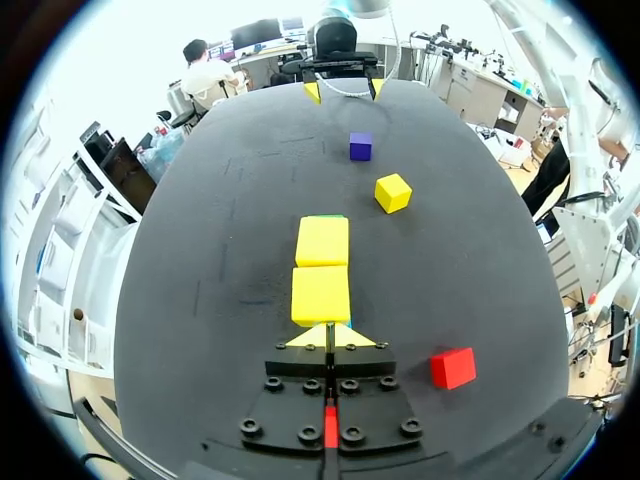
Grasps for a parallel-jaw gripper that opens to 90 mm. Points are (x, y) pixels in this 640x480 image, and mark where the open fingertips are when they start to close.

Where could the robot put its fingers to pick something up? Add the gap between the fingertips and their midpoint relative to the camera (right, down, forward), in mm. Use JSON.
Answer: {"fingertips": [[369, 213], [416, 192]], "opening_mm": 74, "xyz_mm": [77, -51, 239]}

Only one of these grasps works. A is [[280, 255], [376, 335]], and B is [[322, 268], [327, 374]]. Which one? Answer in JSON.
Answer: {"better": "A", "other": "finger_hits_object"}

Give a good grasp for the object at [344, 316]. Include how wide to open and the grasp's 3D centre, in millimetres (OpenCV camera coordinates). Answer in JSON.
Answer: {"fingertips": [[287, 281], [363, 281]], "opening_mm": 52, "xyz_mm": [-3, 25, 143]}

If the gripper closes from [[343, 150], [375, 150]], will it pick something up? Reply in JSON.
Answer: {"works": true}

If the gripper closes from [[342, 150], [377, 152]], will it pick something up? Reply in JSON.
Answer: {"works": true}

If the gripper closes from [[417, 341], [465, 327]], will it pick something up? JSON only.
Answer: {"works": false, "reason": "misses"}

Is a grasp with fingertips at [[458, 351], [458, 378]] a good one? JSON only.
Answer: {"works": false, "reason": "too_narrow"}

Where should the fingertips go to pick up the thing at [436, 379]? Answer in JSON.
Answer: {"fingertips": [[411, 375], [478, 358]]}

